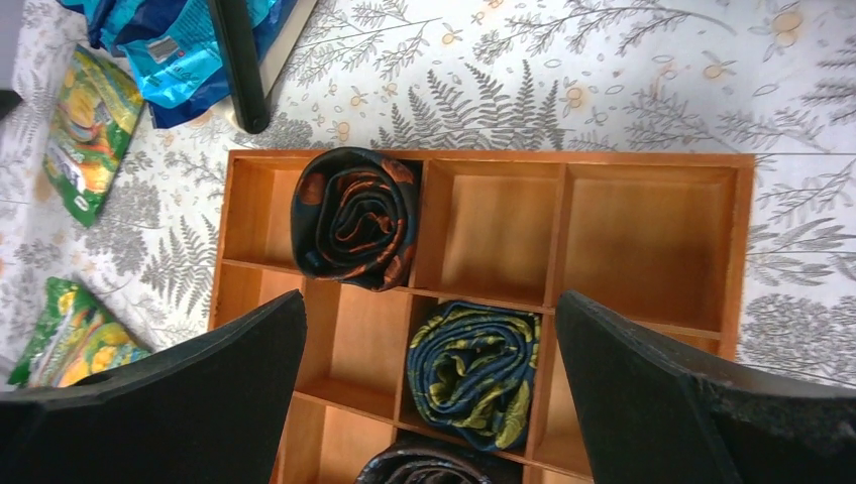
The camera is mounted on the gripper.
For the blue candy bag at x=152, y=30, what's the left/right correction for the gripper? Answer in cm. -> Left: 23.0 cm
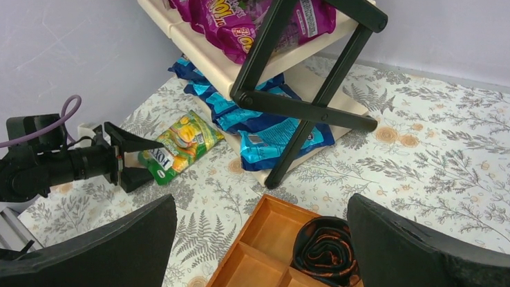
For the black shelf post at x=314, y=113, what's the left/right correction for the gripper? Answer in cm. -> Right: 7.7 cm
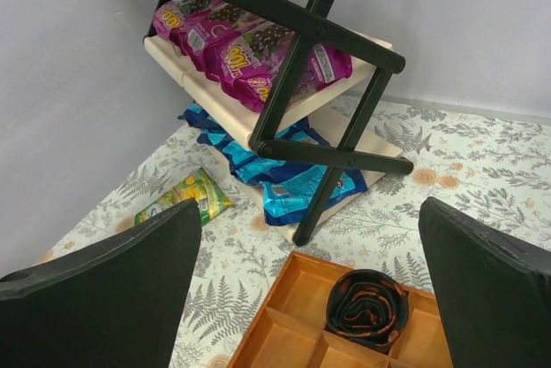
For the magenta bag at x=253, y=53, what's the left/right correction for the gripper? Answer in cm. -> Left: 7.2 cm
